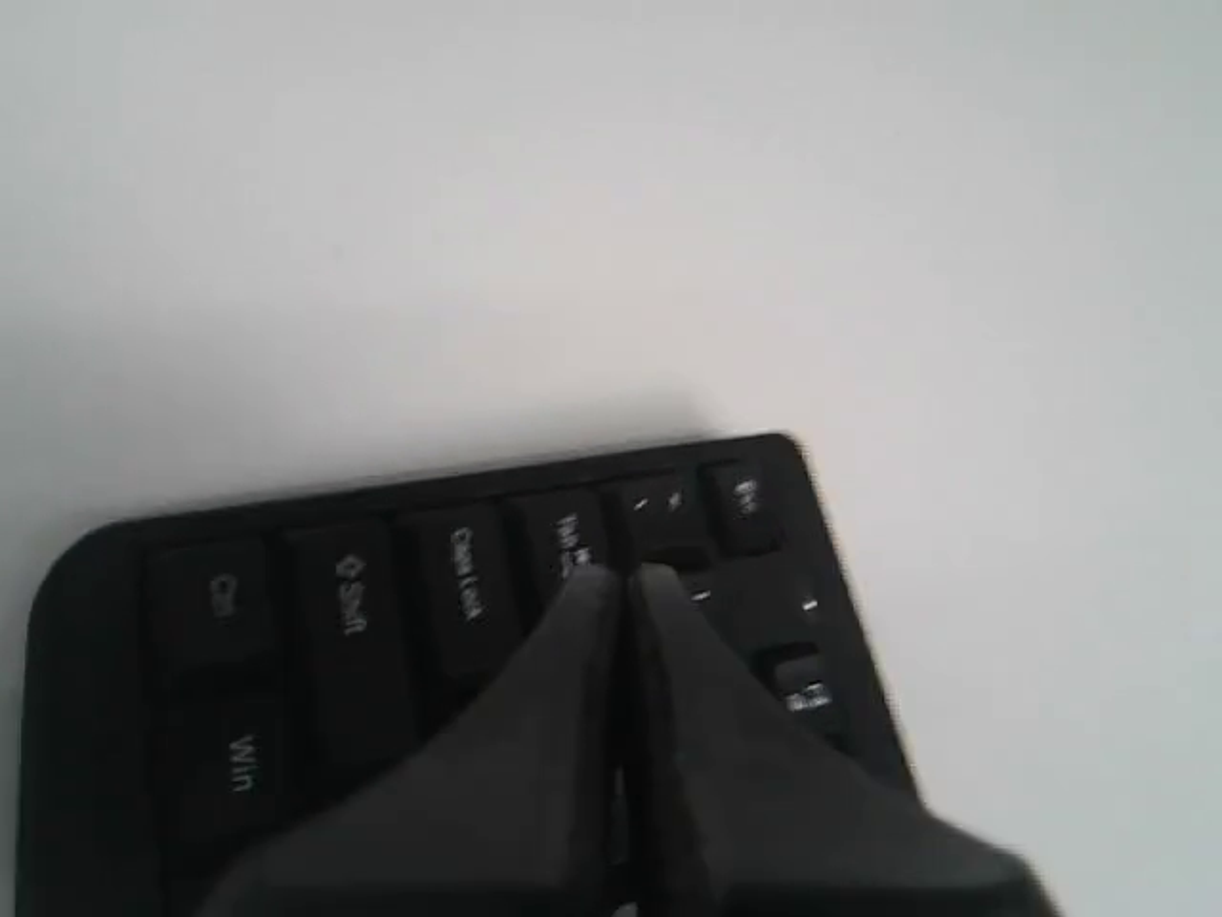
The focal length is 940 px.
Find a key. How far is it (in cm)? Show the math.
Pixel: (350, 621)
Opposite edges: (335, 528), (371, 766)
Span in the image = √((371 - 335)² + (766 - 528)²) = 241 px
Actual span ≈ 3.8 cm
Distance from the camera = focal length × actual span / span in the image = 940 × 3.8 / 241 = 14.8 cm
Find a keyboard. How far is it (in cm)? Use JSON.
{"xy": [235, 663], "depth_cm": 14.3}
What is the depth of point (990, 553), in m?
0.230
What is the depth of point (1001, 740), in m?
0.210
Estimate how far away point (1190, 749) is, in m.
0.229
